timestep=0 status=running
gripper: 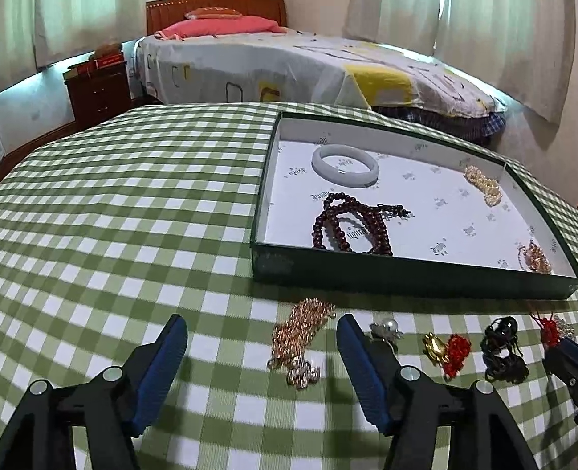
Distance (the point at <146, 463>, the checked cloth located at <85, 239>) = 17.2 cm
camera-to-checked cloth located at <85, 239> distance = 17.6 cm
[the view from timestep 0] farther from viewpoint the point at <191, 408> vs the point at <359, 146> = the point at <359, 146>
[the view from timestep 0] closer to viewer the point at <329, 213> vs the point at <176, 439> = the point at <176, 439>
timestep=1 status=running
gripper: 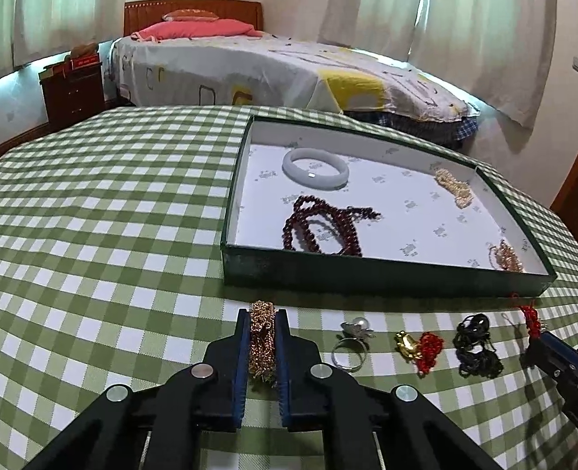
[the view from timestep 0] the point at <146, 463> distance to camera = 8.1 cm
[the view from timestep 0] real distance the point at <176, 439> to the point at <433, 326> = 16.1 cm
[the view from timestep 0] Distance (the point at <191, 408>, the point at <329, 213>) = 15.9 cm
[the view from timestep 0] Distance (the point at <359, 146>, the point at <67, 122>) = 240.6 cm
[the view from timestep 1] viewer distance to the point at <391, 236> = 22.5 cm
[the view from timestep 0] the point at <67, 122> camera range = 156.7 cm
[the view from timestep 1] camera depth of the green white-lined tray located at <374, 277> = 16.0 cm
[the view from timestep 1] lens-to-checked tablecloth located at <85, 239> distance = 16.8 cm
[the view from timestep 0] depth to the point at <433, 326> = 15.2 cm
